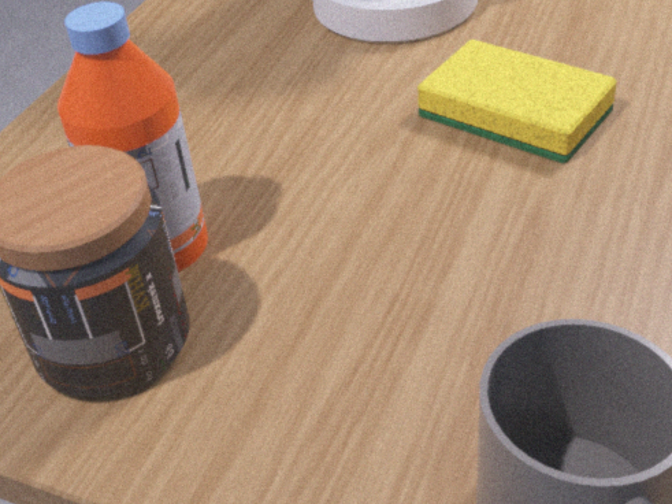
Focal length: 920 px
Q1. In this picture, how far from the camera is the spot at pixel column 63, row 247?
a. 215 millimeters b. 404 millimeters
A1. b

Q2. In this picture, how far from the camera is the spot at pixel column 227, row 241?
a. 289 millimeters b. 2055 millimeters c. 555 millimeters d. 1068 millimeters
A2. c

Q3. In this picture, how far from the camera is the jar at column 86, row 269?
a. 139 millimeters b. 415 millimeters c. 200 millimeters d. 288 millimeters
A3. b

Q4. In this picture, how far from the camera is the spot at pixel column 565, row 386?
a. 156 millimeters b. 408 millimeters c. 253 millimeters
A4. b

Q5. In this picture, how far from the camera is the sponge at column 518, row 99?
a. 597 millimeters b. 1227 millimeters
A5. a

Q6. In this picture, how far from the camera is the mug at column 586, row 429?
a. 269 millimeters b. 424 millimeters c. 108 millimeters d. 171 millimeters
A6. b

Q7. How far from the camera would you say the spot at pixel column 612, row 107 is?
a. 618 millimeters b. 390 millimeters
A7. a

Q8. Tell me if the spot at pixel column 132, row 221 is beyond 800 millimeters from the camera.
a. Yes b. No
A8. b

